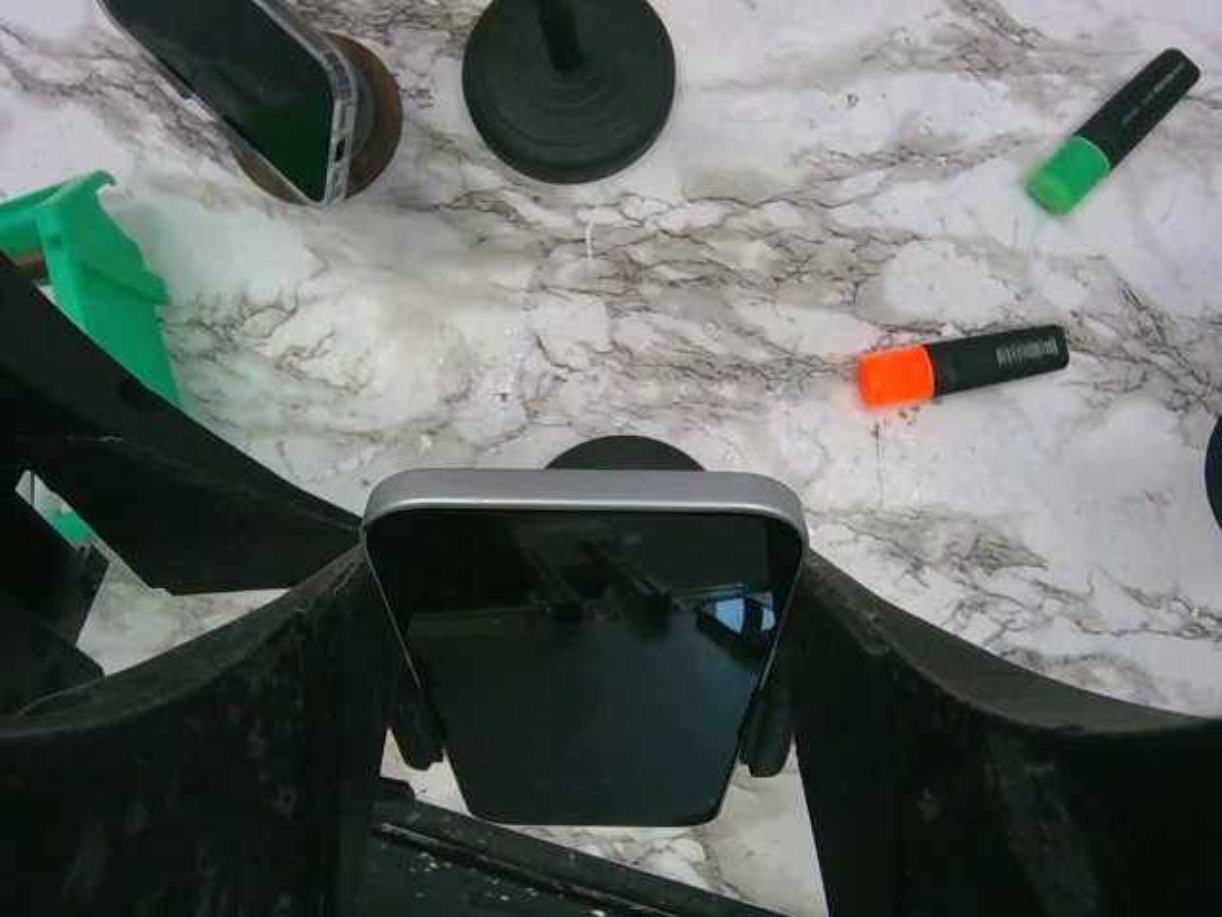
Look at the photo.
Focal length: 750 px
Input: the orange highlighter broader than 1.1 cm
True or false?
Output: true
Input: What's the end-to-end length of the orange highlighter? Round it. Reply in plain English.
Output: About 11 cm.
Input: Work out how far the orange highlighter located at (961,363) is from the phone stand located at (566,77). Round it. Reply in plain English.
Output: I'd say 25 cm.
